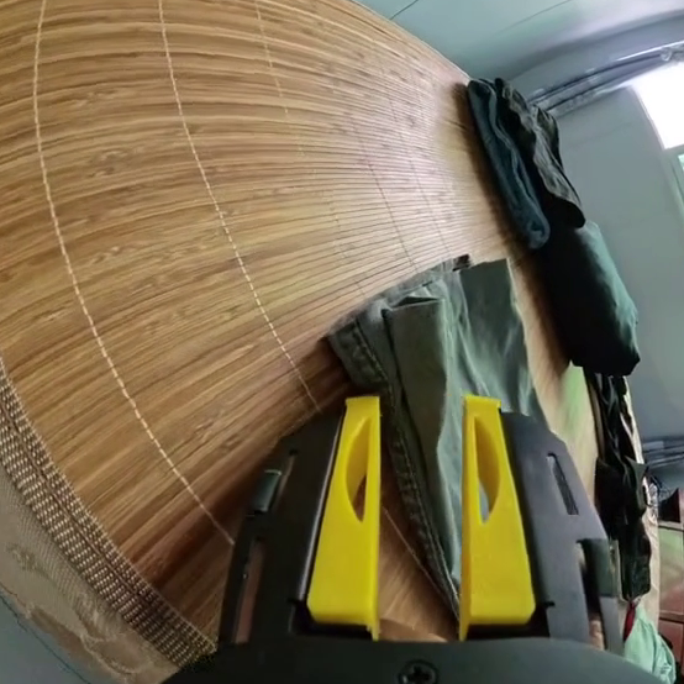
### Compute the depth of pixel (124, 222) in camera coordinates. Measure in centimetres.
14.0 centimetres

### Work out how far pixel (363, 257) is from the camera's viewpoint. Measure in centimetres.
25.2 centimetres

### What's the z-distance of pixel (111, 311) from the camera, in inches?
5.1 inches

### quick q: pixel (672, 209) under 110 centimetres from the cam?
No

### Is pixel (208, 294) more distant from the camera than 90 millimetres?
Yes

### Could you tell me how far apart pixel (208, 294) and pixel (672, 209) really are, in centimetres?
266.6 centimetres

